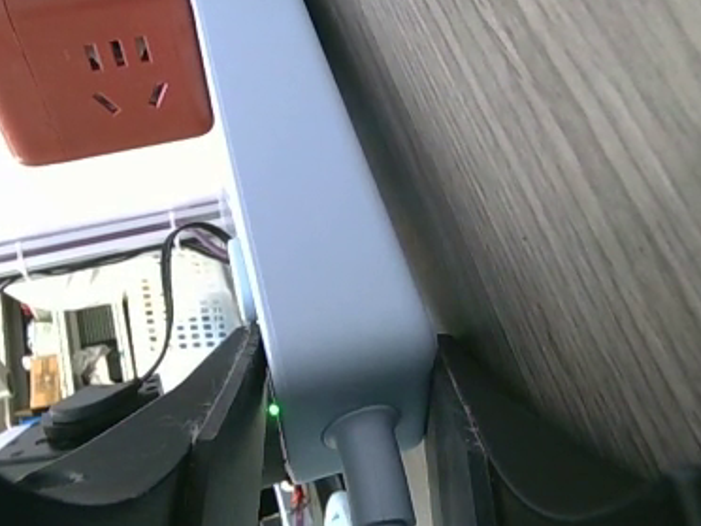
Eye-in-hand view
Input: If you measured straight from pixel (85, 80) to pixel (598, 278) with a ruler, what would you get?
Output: A straight line from pixel (85, 80) to pixel (598, 278) would be 15.3 centimetres long.
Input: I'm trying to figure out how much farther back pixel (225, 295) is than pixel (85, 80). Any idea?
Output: Along the viewing axis, pixel (225, 295) lies beyond pixel (85, 80) by 58.4 centimetres.
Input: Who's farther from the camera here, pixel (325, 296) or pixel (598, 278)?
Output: Between pixel (598, 278) and pixel (325, 296), the one that lies farther from the camera is pixel (325, 296).
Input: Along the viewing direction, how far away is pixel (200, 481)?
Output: Pixel (200, 481) lies at roughly 8.2 centimetres from the camera.
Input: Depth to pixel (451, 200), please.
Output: The depth of pixel (451, 200) is 12.6 centimetres.
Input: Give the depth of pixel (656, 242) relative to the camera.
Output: The z-distance from the camera to pixel (656, 242) is 7.3 centimetres.
